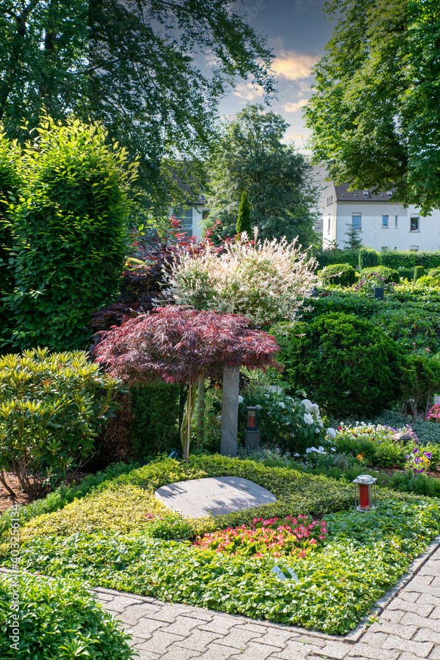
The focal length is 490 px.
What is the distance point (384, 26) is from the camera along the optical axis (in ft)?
55.5

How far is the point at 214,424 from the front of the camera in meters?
7.20

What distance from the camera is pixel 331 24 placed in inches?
796

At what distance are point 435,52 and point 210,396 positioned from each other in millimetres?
13608

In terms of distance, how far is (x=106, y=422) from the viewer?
19.9ft

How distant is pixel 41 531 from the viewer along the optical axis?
13.5ft

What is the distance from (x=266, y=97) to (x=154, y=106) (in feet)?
15.1

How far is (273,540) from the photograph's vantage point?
13.4 feet

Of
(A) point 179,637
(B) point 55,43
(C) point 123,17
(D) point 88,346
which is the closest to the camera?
(A) point 179,637

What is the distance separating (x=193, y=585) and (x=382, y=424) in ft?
19.5

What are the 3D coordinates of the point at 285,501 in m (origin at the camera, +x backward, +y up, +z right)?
(-4.84, -1.69, 0.64)

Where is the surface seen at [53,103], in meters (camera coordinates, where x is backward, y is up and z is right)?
(-11.60, 5.32, -3.91)

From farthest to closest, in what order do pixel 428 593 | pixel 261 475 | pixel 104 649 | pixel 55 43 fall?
pixel 55 43 > pixel 261 475 > pixel 428 593 > pixel 104 649

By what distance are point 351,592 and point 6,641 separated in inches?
85.8

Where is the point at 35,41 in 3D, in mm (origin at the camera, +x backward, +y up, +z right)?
(-11617, 6799, -4352)

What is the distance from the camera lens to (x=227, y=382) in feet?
22.0

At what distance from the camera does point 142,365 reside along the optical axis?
211 inches

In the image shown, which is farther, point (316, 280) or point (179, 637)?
point (316, 280)

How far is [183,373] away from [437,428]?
4827 mm

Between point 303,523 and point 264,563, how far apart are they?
2.92 ft

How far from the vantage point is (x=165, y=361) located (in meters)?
5.52

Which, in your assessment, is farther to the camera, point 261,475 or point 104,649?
point 261,475

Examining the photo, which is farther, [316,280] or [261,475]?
[316,280]
